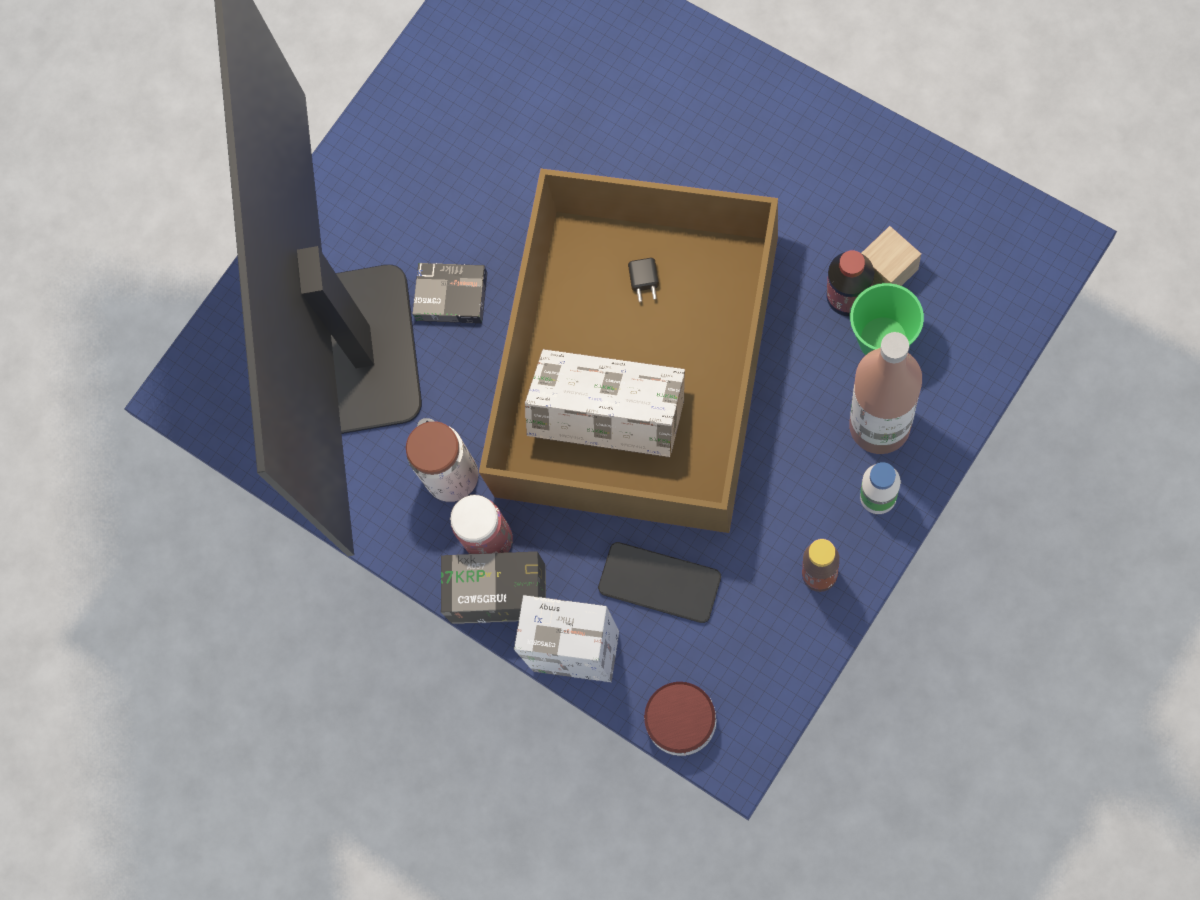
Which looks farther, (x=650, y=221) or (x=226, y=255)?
(x=226, y=255)

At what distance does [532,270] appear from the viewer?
2218 millimetres

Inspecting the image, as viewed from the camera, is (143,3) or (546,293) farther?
(143,3)

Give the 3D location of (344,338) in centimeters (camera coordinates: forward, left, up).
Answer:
(217.4, 31.5, 13.8)

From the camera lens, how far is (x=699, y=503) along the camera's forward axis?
2073 millimetres

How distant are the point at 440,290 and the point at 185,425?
37.6 centimetres

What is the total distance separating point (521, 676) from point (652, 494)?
0.799m

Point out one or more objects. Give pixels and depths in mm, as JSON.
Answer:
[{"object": "box", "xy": [450, 293], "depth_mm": 2277}, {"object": "bottle", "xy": [885, 396], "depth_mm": 1996}]

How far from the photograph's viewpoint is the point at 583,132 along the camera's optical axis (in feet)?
7.715

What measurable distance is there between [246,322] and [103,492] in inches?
50.86

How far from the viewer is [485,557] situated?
2124 mm

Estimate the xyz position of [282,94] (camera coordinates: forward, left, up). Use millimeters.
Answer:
(2111, 380, 426)

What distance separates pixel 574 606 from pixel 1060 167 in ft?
4.558

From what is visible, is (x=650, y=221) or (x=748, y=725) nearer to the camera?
(x=748, y=725)

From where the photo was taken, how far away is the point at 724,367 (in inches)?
88.14

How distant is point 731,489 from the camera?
2.101 metres

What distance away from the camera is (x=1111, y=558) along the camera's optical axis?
2755 mm

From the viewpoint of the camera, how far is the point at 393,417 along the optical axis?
7.403 ft
